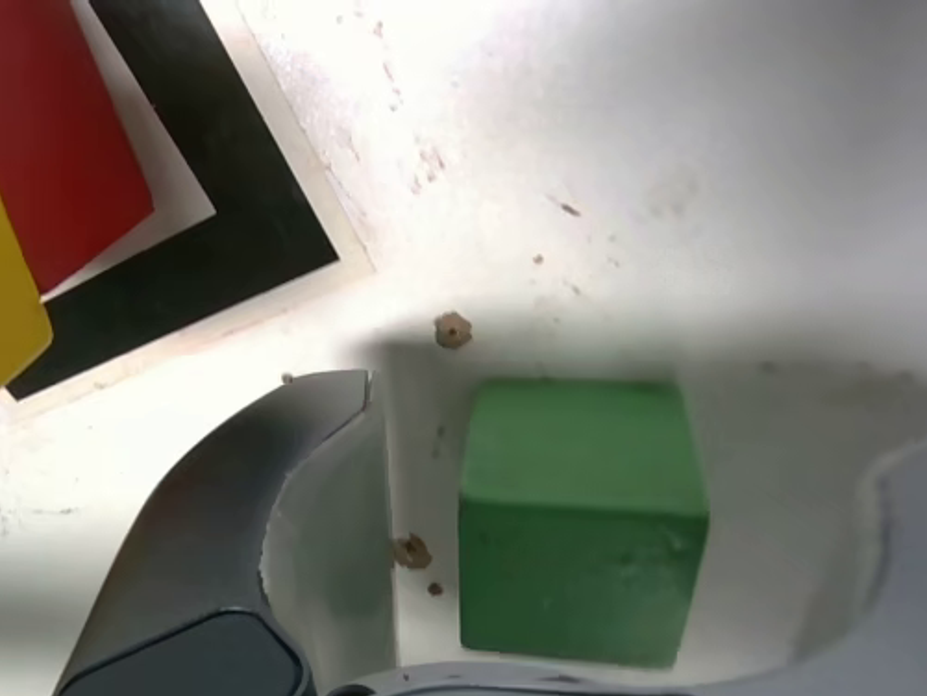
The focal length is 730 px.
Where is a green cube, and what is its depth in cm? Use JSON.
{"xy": [585, 519], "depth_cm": 11.4}
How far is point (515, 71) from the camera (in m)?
0.115
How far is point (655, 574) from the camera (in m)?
0.116
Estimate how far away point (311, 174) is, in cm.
13.3
